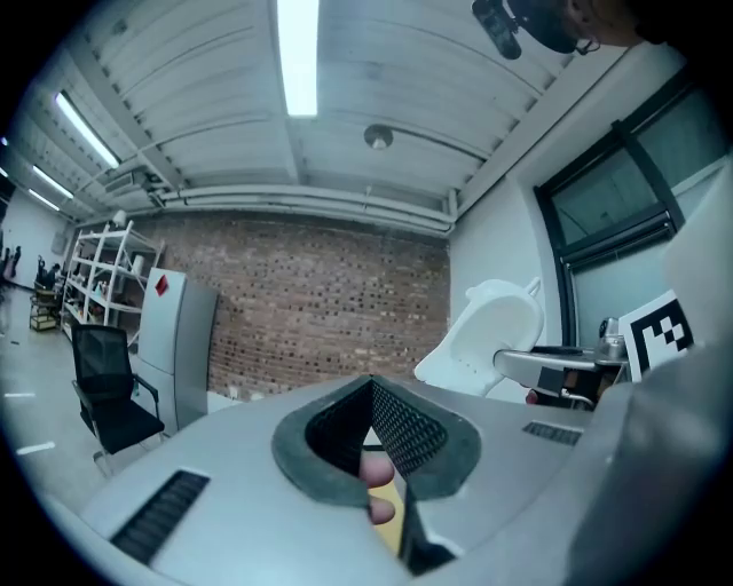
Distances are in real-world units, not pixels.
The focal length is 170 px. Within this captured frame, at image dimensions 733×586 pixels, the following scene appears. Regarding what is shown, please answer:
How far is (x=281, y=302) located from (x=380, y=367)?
3.891 feet

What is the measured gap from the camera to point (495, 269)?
49.51 inches

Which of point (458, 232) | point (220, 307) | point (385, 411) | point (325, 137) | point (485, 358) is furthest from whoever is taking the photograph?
point (458, 232)

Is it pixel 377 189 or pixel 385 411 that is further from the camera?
pixel 377 189

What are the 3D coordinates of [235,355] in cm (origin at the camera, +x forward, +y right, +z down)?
(142.6, -132.1, 65.7)

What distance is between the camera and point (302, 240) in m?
1.770

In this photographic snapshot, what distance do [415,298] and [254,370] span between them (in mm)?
1813

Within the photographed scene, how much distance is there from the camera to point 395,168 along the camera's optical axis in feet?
4.898

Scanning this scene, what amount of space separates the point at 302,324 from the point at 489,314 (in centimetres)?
165.9

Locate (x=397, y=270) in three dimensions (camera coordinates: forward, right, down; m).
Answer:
(1.863, 0.339, -0.214)

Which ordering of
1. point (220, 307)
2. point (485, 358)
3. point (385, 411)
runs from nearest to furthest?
point (385, 411) < point (485, 358) < point (220, 307)

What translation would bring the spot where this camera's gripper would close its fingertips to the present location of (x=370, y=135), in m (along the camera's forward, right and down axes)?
(0.751, 0.013, -1.017)

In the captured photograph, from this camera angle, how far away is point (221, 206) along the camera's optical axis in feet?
5.098

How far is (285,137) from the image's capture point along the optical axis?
102.4 centimetres

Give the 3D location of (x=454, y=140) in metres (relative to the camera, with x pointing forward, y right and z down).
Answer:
(1.073, 0.724, -1.251)

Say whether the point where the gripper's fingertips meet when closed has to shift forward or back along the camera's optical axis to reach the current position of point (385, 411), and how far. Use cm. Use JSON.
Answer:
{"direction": "back", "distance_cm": 2.1}

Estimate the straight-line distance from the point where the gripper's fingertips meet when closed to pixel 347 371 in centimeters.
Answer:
165.2

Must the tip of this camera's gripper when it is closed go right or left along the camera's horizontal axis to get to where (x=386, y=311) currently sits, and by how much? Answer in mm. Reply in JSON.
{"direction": "right", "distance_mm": 192}

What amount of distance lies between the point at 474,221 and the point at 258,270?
2.329 meters

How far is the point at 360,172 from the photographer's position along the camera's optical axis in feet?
5.185

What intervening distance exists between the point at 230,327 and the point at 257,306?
37.2cm

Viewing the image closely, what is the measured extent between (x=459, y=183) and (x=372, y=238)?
1128 millimetres

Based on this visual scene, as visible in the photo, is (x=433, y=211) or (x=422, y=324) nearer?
(x=433, y=211)

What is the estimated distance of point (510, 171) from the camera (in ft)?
3.388

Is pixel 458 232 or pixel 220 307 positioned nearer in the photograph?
pixel 220 307

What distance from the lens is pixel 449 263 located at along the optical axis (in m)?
1.988

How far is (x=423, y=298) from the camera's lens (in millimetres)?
1844
